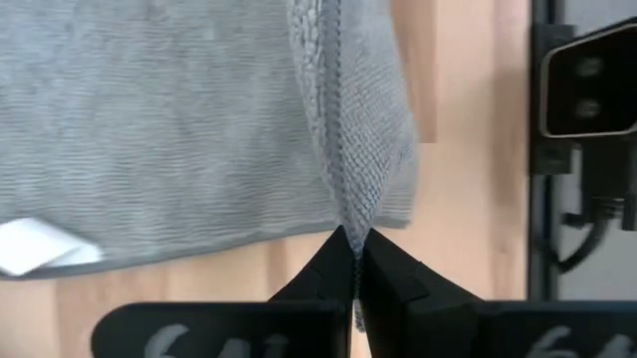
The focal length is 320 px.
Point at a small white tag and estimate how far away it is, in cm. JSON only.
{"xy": [38, 245], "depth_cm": 13.0}
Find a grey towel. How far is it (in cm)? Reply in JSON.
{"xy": [162, 95], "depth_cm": 13.9}
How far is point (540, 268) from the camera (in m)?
0.18
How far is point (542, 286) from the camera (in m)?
0.18
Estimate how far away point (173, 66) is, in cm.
13.9
